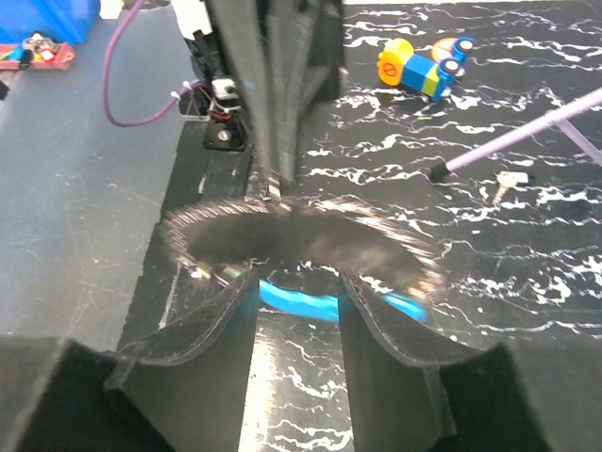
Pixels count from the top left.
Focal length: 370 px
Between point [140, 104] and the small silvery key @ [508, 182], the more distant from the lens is point [140, 104].
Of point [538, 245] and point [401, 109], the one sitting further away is point [401, 109].
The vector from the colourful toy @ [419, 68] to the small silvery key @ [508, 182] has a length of 211 millimeters.
